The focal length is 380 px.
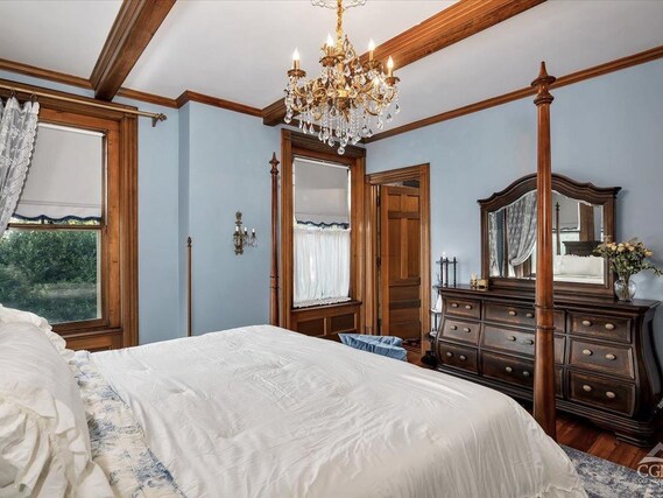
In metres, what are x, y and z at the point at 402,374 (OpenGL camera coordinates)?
(0.33, -0.59, -1.80)

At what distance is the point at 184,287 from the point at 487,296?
8.82ft

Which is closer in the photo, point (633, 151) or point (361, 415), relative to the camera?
point (361, 415)

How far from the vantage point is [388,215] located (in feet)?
16.1

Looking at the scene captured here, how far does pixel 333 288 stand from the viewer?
4695 millimetres

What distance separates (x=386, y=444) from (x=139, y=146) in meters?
3.24

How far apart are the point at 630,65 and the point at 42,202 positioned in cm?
461

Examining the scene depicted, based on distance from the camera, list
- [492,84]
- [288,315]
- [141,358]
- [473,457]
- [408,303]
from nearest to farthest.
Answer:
1. [473,457]
2. [141,358]
3. [492,84]
4. [288,315]
5. [408,303]

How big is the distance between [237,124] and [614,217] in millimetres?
3332

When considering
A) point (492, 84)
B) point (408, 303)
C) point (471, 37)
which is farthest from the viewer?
point (408, 303)

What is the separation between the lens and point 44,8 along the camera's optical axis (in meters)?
2.17

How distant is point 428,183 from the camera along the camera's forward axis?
4.29 m

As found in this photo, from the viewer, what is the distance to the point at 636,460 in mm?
2400

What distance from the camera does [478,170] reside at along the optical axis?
152 inches

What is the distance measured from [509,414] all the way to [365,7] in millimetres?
2205

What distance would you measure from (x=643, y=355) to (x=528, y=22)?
89.5 inches

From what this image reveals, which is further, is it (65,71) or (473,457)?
(65,71)

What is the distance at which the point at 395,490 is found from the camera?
1.04 metres

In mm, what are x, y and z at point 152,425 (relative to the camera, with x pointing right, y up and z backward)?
(-609, -597, -1280)

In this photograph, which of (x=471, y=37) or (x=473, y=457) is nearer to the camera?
(x=473, y=457)

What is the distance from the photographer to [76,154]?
311 centimetres

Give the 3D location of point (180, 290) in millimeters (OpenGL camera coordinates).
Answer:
(-1434, -396, -3574)

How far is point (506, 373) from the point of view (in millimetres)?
3182
